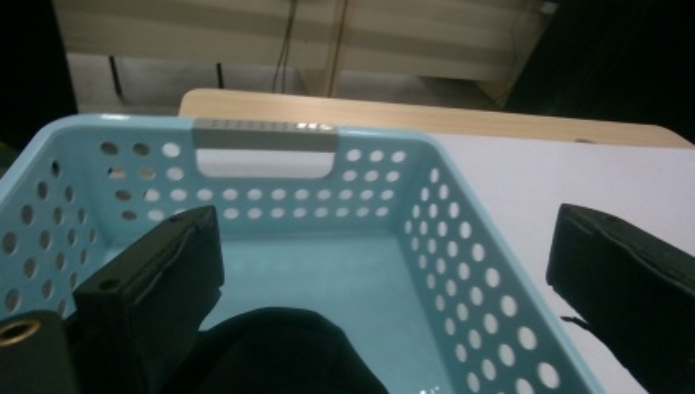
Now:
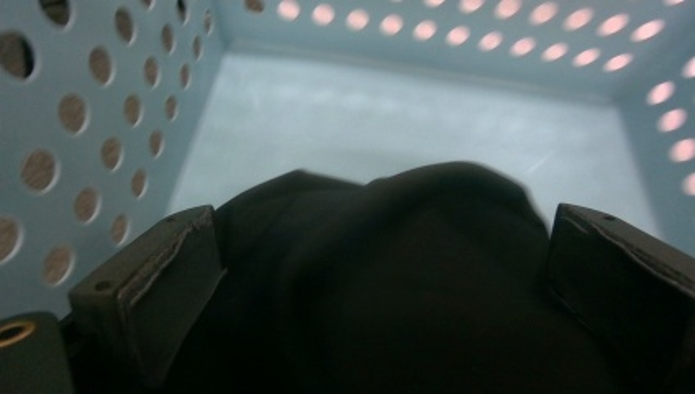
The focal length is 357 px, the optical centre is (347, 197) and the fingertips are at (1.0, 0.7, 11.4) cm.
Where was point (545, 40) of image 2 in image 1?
[332, 207]
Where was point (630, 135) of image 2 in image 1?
[403, 253]
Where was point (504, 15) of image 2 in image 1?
[301, 198]
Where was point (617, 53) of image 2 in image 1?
[378, 207]
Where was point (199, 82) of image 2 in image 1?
[92, 262]
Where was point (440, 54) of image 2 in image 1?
[269, 225]
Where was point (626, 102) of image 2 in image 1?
[397, 232]
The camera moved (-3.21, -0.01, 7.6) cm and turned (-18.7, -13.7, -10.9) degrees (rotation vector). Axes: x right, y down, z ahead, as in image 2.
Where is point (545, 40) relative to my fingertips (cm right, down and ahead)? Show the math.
Same point in image 1: (332, 207)
Lens distortion: small
With the camera's turn undone = (332, 207) rotated by (18.7, 13.7, 10.9) degrees = (430, 92)
Shift in x = 430 - 545 = -115 px
Pixels from centre = 430 - 347 = 83 px
Depth = (focal length * move right - pixels from centre * move ahead) / shift = (357 * (-3.21) - 83 * 7.6) / (-115) = (-1145.97 - 630.8) / (-115) = -1776.77 / (-115) = 15.5 cm
Right of the camera = (x - centre x) * depth / focal length = (545 - 347) * 15.5 / 357 = 8.6 cm
Down from the camera = (y - centre y) * depth / focal length = (40 - 197) * 15.5 / 357 = -6.8 cm
Offset = (right, down, depth) - fingertips = (8.6, -6.8, 15.5) - (1.0, 0.7, 11.4) = (7.6, -7.5, 4.1) cm
If I closed now, would that point be between the fingertips? no
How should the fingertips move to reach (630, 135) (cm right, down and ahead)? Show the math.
Same point in image 1: (403, 253)
Lens distortion: small
With the camera's turn undone = (403, 253) rotated by (18.7, 13.7, 10.9) degrees = (494, 154)
Shift in x = 494 - 630 = -136 px
Pixels from centre = 494 - 347 = 147 px
Depth = (focal length * move right - pixels from centre * move ahead) / shift = (357 * (-3.21) - 147 * 7.6) / (-136) = (-1145.97 - 1117.2) / (-136) = -2263.17 / (-136) = 16.6 cm
Right of the camera ~ 13.3 cm
Down from the camera ~ -2.9 cm
Offset = (right, down, depth) - fingertips = (13.3, -2.9, 16.6) - (1.0, 0.7, 11.4) = (12.3, -3.6, 5.2) cm
If I closed now, would that point be between the fingertips? no
